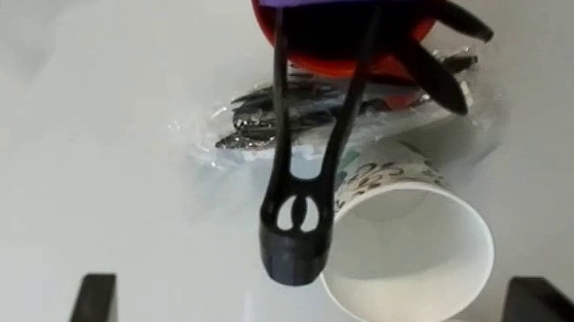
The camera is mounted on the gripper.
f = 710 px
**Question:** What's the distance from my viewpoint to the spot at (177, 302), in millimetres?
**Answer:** about 529 mm

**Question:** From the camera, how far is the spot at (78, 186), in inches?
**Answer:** about 19.3 in

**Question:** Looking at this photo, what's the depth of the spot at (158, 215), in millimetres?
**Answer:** about 500 mm

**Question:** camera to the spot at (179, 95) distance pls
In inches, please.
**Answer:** about 18.4 in

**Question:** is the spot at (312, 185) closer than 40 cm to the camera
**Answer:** yes

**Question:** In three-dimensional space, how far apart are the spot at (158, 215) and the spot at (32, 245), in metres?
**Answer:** about 0.102 m

